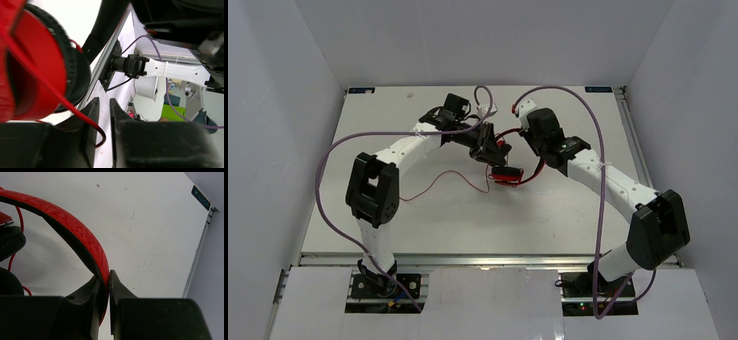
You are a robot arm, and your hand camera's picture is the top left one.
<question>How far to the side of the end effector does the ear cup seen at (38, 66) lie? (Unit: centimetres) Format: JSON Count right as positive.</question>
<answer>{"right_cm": -3.4}</answer>
